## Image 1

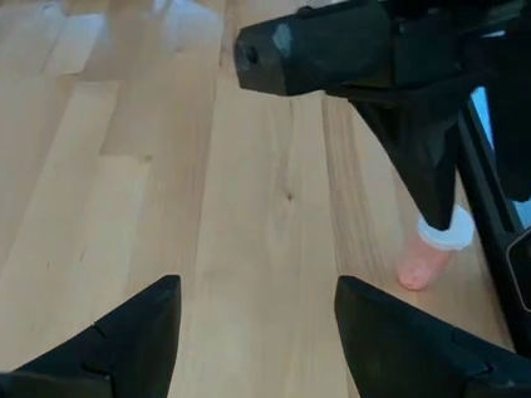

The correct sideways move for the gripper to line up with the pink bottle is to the right.
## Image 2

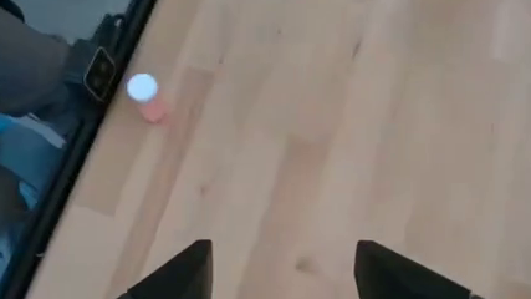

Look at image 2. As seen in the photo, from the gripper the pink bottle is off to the left.
